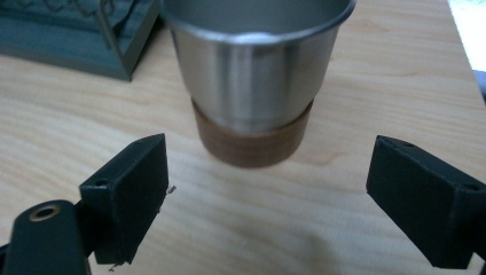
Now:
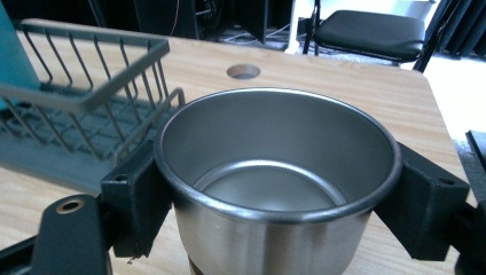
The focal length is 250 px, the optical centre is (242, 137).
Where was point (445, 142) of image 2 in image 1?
[449, 26]
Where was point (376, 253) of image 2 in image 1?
[369, 110]
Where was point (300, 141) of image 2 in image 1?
out of view
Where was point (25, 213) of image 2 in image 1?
[14, 86]
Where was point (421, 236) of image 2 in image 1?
on the gripper
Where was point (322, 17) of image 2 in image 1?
out of view
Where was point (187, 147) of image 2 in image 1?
out of view
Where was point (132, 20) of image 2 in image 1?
out of view
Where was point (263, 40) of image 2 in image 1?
out of view
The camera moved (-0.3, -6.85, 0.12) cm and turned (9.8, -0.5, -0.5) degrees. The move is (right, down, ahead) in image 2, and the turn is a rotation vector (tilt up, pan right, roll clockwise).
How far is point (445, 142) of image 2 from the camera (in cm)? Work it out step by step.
Same point in image 1: (449, 26)
Lens distortion: small
With the camera's turn undone = (449, 26) rotated by (-9.8, 0.5, 0.5) degrees = (441, 75)
Disparity in y = 75 − 142 = -67 px
Pixels from centre = 75 − 137 = -62 px
Depth = (focal length × move down − pixels from centre × move ahead) ÷ disparity = (250 × (-6.85) − (-62) × 0.12) ÷ (-67) = (-1712.5 − (-7.44)) ÷ (-67) = -1705.06 ÷ (-67) = 25.4 cm
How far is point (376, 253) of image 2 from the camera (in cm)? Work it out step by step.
Same point in image 1: (369, 110)
Lens distortion: small
With the camera's turn undone = (369, 110) rotated by (-9.8, 0.5, 0.5) degrees = (371, 154)
Disparity in y = 154 − 253 = -99 px
Pixels from centre = 154 − 137 = 17 px
Depth = (focal length × move down − pixels from centre × move ahead) ÷ disparity = (250 × (-6.85) − 17 × 0.12) ÷ (-99) = (-1712.5 − 2.04) ÷ (-99) = -1714.54 ÷ (-99) = 17.3 cm
